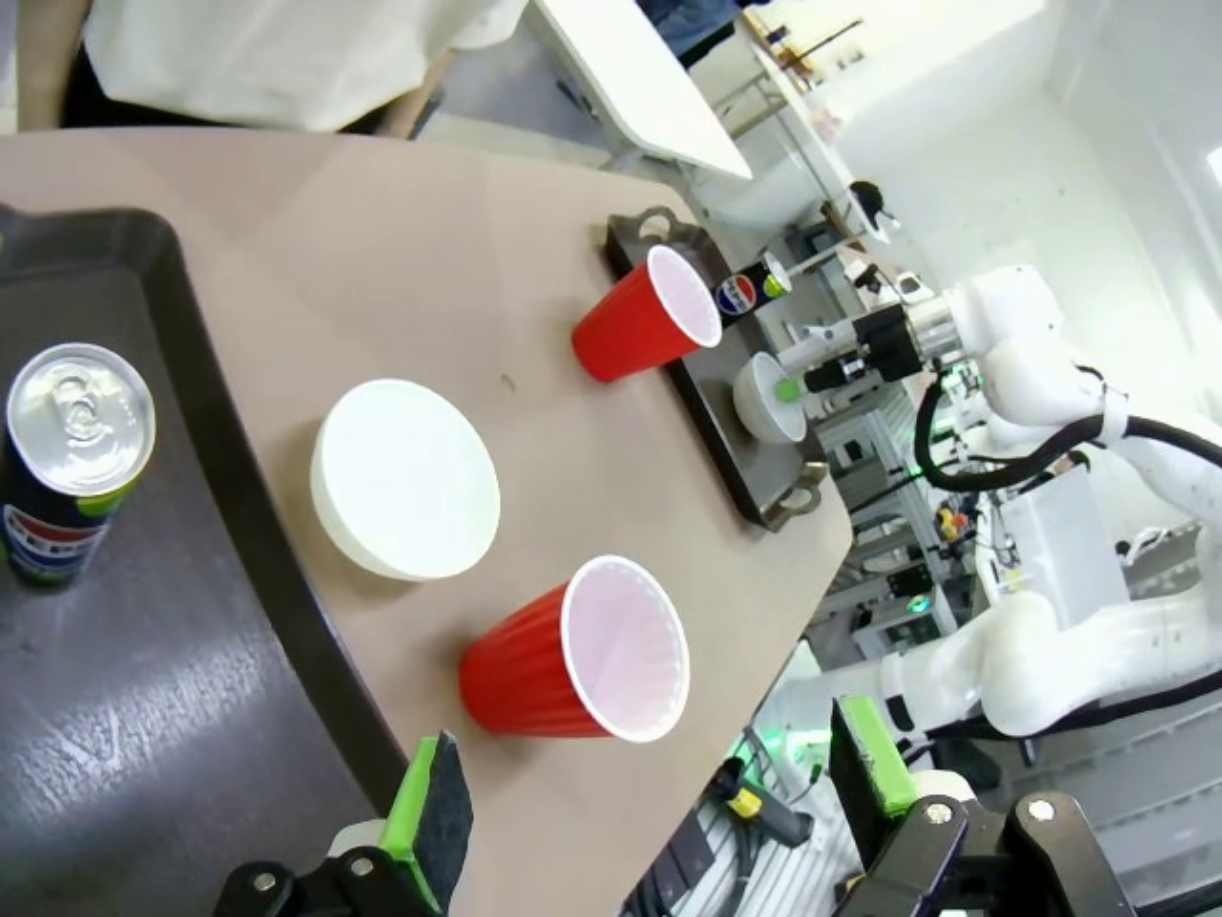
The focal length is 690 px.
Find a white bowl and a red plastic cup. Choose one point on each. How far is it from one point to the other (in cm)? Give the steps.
White bowl: pixel (405, 488), depth ~ 34.8 cm
Red plastic cup: pixel (655, 316), depth ~ 53.8 cm
Gap in the image plane ~ 19.3 cm
Depth gap = 53.8 - 34.8 = 19.0 cm
Distance = sqrt(gap in the image plane**2 + depth gap**2) = sqrt(19.3**2 + 19.0**2) = 27.1 cm
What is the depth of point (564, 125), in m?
2.749
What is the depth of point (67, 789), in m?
0.197
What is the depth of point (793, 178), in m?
3.535
